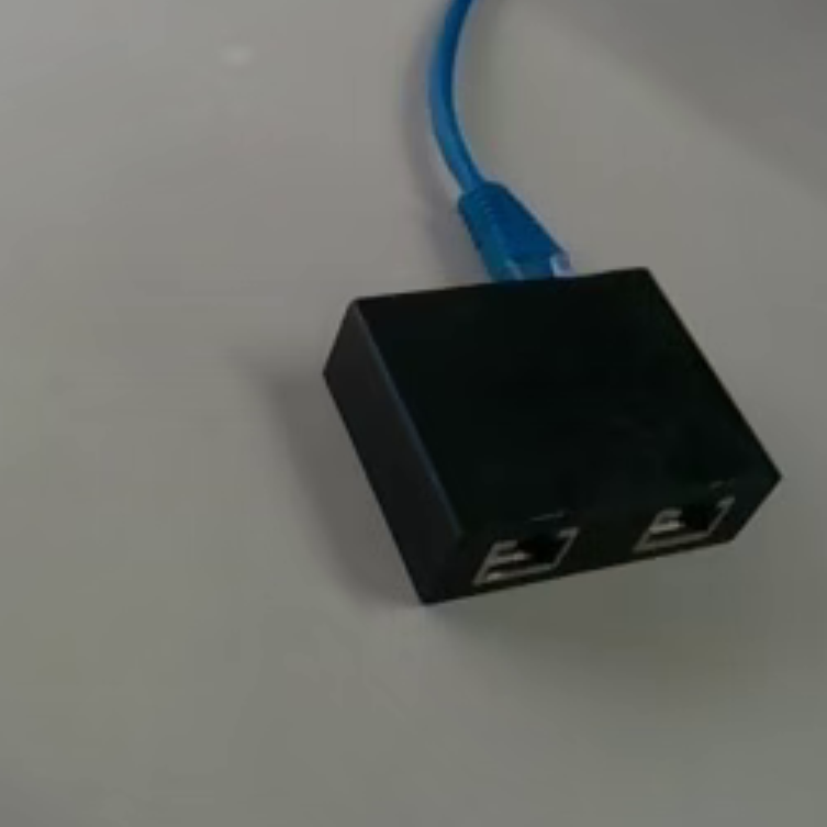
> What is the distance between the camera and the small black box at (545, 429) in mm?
182
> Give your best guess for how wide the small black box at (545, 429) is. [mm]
55
